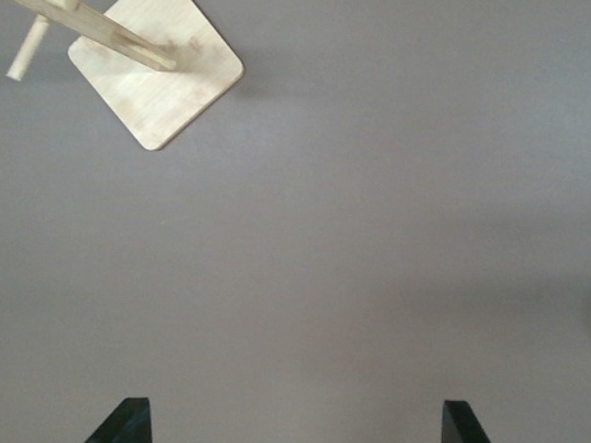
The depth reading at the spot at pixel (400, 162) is 0.61 meters.
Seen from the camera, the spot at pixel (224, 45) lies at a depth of 0.61 meters.
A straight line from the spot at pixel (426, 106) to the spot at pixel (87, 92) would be 0.42 meters long.
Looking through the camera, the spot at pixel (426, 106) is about 0.60 meters away.
